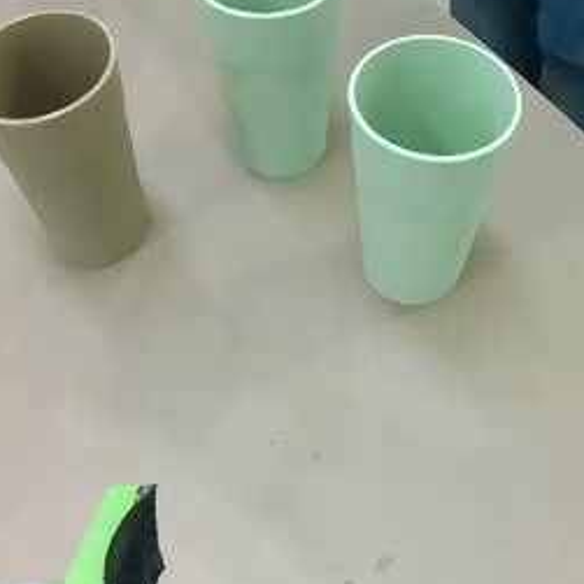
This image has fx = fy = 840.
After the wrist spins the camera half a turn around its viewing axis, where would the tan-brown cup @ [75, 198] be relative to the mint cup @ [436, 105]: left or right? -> Right
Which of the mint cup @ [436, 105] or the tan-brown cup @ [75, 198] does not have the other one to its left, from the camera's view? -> The tan-brown cup
